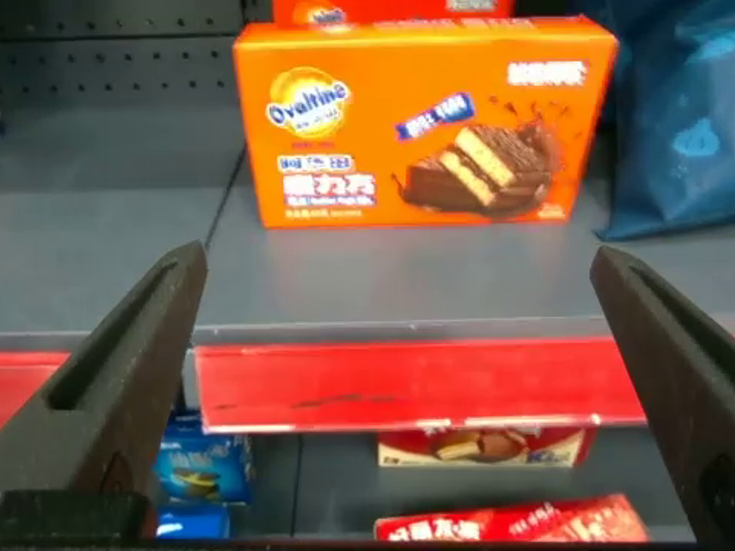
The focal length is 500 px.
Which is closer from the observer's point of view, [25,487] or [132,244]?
[25,487]

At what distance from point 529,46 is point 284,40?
0.374 feet

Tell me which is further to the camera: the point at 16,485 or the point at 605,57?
the point at 605,57

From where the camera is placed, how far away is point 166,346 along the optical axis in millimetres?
97

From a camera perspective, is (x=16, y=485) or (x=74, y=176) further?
(x=74, y=176)

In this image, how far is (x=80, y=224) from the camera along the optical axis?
0.295m

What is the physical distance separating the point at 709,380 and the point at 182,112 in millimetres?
437

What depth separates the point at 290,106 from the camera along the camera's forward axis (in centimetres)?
25.0

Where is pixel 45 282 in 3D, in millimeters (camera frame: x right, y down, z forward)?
(-164, 3, 254)

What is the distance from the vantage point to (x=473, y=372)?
22.4cm

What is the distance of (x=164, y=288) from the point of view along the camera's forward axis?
10.2 centimetres

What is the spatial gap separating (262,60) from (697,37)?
21.8 cm

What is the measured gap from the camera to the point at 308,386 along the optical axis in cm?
22.4

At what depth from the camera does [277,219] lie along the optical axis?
286mm

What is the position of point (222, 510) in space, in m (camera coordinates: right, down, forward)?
(-0.131, 0.212, 0.450)

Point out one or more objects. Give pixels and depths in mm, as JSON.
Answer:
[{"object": "orange box", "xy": [424, 124], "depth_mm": 254}]

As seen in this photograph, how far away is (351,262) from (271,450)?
18.19 inches

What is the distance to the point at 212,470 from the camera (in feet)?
1.778
